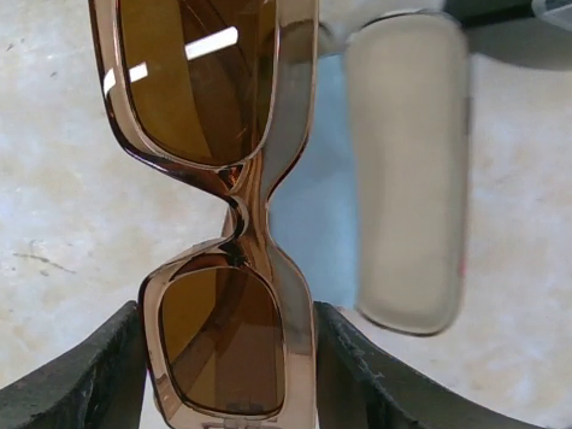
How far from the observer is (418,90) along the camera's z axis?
9.92 inches

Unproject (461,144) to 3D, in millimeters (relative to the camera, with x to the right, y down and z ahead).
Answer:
(78, -31, 240)

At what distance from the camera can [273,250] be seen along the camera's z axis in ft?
0.398

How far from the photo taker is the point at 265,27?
102 millimetres

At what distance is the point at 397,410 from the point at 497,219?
0.843 ft

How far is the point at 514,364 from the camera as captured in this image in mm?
343

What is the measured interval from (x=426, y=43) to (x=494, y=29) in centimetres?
3.0

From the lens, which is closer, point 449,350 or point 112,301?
point 112,301

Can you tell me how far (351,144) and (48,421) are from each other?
0.734ft

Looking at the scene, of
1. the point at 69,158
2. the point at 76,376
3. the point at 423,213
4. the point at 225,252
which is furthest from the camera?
the point at 423,213

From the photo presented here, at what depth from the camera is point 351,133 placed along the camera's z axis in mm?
269

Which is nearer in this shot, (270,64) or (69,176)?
(270,64)

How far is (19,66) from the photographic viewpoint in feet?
0.786

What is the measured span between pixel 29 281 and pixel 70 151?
0.248ft

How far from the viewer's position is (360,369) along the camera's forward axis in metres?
0.094

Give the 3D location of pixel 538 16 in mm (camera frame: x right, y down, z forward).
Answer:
(97, -76, 211)

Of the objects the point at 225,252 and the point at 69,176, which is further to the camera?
the point at 69,176

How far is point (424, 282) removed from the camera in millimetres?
276

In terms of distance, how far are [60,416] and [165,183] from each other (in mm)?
207

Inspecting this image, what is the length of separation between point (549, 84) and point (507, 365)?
0.174 m

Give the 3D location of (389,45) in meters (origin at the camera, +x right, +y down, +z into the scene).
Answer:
(0.047, -0.078, 0.249)

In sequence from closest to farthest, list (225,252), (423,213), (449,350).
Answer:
1. (225,252)
2. (423,213)
3. (449,350)

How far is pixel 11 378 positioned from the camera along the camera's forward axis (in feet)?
0.932
